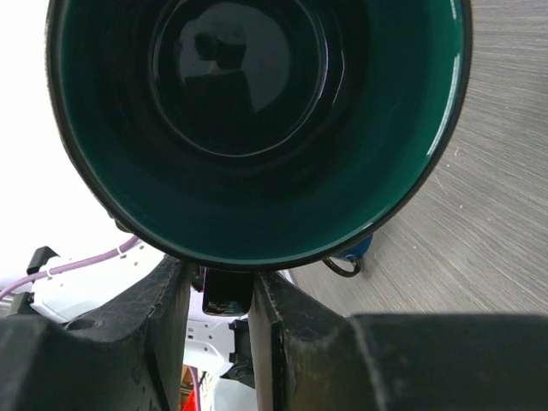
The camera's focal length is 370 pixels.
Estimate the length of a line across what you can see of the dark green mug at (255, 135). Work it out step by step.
Physical size ≈ 10.5 cm
Edges: (62, 135), (450, 135)
Apparent size = 450 − 62 = 388 px
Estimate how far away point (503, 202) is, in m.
0.345
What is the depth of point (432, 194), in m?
0.430
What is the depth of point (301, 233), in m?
0.120
